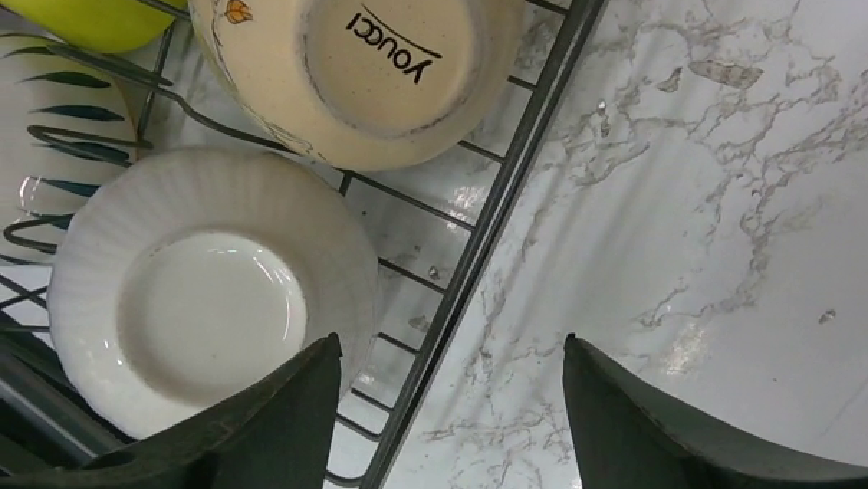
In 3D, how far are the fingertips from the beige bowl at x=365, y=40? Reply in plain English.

Distance is 8.3cm.

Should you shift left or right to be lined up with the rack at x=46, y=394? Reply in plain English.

That's left.

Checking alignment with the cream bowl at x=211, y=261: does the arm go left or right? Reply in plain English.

My answer: left.

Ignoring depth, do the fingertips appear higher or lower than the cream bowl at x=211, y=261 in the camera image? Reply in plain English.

The fingertips are lower in the camera image.

